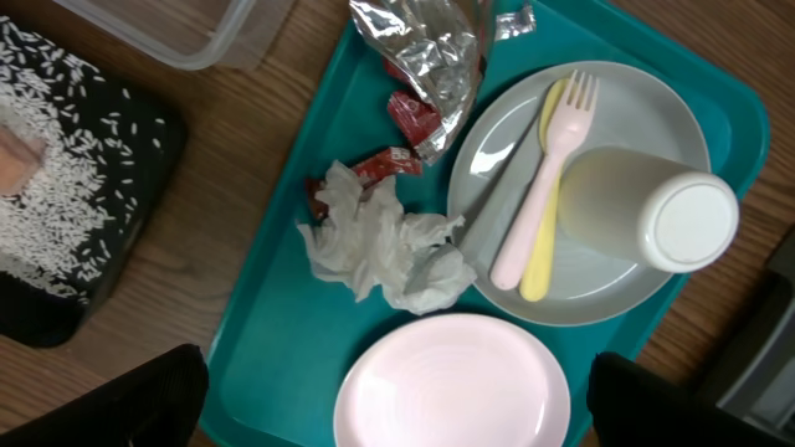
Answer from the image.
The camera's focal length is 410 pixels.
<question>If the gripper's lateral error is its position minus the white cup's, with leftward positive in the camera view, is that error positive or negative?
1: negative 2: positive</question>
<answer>2: positive</answer>
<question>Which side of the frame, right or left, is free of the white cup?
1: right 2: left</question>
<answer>2: left</answer>
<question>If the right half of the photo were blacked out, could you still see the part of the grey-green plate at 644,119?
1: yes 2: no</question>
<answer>2: no</answer>
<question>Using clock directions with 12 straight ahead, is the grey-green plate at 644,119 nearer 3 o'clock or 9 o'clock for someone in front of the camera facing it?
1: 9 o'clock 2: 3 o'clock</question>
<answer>1: 9 o'clock</answer>
